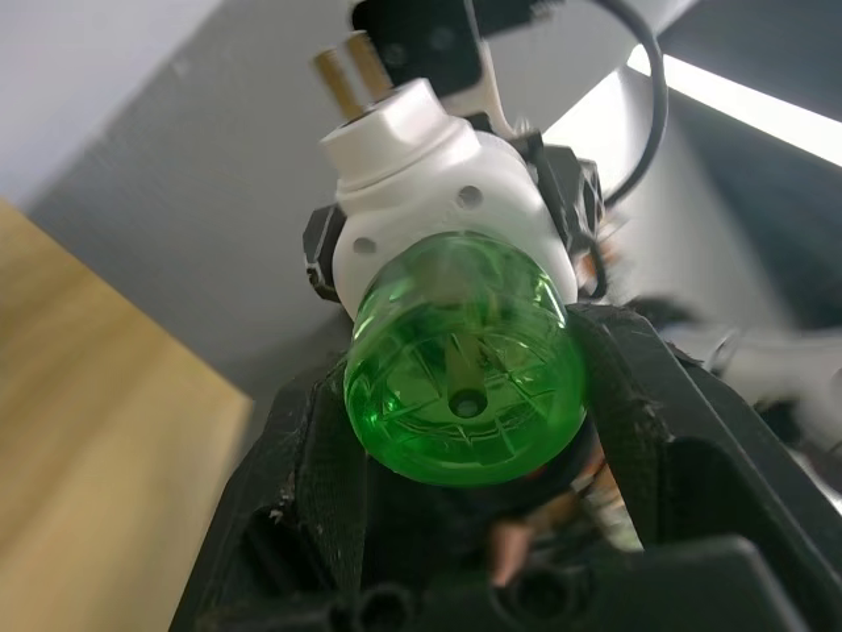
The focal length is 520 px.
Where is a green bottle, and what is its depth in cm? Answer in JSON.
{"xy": [466, 371], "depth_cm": 8.8}
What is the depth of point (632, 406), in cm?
7.0
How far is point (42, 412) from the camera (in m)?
0.35
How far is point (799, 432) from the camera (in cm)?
26.1
